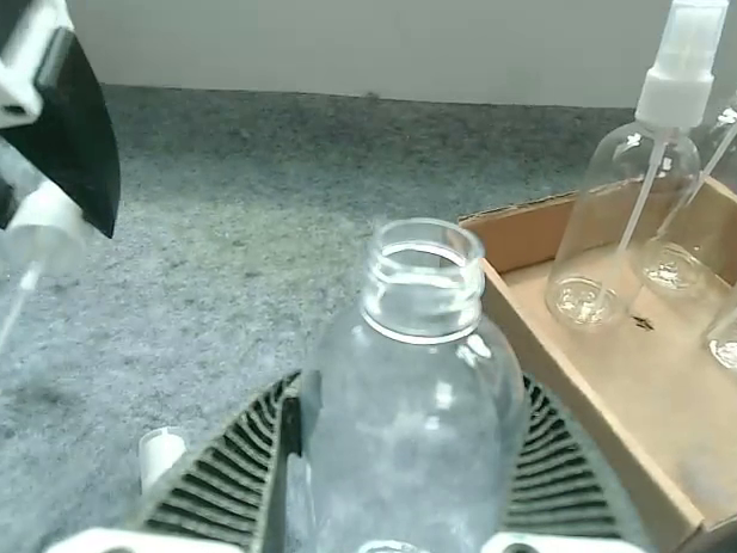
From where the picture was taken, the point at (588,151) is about 385 mm away.
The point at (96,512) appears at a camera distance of 198 mm.
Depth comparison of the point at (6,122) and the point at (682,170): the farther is the point at (682,170).
